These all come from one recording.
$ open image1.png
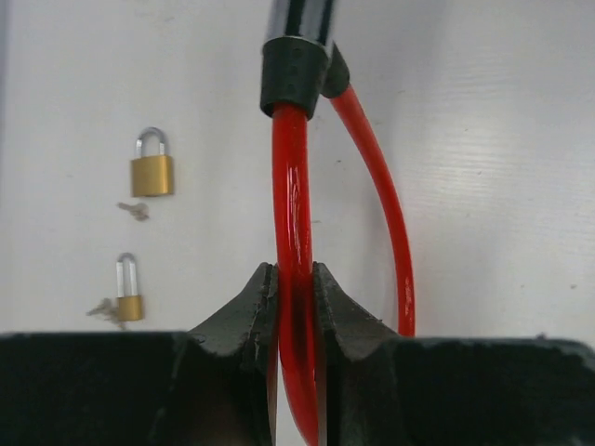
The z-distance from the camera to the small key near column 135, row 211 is 39 centimetres.
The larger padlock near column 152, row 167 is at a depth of 37 centimetres.
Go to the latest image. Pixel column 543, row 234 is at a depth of 25 centimetres.
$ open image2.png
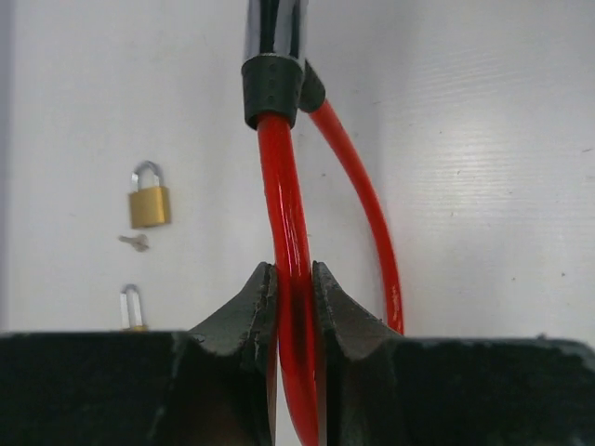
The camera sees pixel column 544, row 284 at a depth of 25 centimetres.
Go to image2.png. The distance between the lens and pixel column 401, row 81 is 29 centimetres.
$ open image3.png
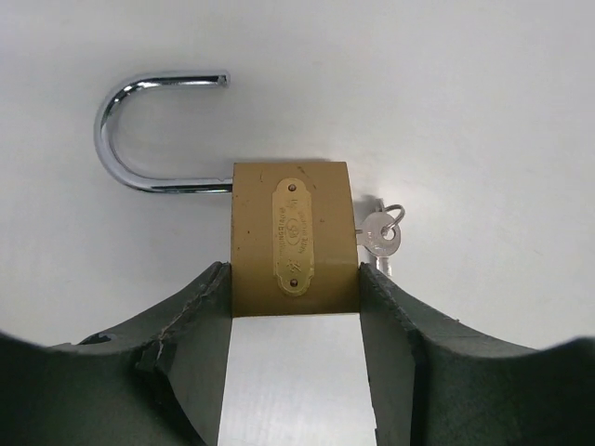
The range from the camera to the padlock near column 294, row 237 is 14 centimetres.
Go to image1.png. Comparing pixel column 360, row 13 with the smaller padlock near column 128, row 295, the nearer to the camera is pixel column 360, row 13.
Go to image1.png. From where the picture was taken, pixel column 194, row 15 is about 36 centimetres away.
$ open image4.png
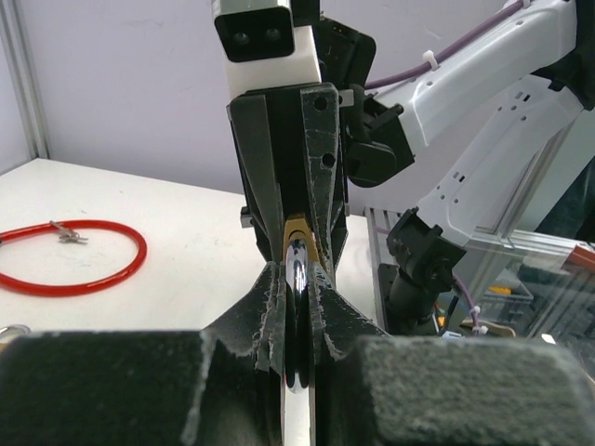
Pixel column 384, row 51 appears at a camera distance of 63 centimetres.
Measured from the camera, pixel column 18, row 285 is 45 centimetres away.
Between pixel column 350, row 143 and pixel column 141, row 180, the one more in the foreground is pixel column 350, row 143.
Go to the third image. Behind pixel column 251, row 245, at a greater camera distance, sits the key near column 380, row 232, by 3 centimetres.
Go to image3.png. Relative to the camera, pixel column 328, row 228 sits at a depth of 14 centimetres.
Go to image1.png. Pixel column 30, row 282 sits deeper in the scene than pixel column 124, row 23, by 7 centimetres.
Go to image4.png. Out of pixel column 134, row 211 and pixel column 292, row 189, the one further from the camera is pixel column 134, row 211.
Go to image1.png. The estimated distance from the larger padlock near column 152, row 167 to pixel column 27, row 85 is 26 centimetres.
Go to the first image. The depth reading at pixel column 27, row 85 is 47 centimetres.
